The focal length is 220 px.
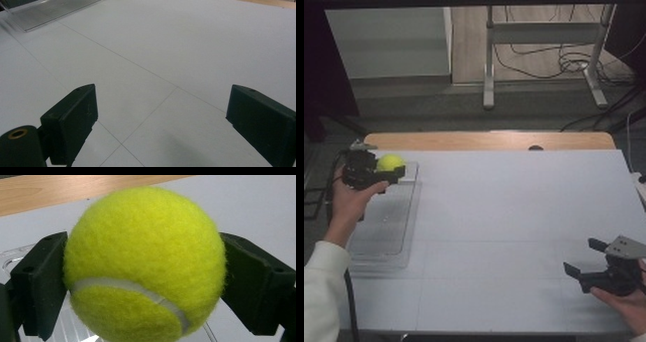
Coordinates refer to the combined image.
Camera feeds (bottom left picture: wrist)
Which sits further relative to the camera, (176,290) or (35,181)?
(35,181)

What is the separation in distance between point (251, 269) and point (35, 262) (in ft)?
0.260

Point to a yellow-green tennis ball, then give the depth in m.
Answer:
[144,267], 0.060 m

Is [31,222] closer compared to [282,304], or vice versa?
[282,304]

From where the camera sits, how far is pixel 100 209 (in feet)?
0.222

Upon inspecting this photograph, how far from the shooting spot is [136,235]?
6.1 cm

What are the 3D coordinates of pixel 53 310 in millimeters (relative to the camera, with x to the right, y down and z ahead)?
(-37, 20, 81)

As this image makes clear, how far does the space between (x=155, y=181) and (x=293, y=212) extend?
214mm

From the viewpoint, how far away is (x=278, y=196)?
0.366 m

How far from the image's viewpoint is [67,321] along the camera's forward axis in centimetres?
19.5

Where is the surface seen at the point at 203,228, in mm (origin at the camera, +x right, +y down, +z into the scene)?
(17, -9, 69)

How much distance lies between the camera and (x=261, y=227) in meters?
0.319

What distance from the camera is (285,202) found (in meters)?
0.361

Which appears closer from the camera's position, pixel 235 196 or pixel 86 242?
pixel 86 242

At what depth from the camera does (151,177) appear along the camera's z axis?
1.239ft

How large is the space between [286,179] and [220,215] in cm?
17.3

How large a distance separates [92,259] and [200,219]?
0.035 m

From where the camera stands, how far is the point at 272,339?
0.232 m
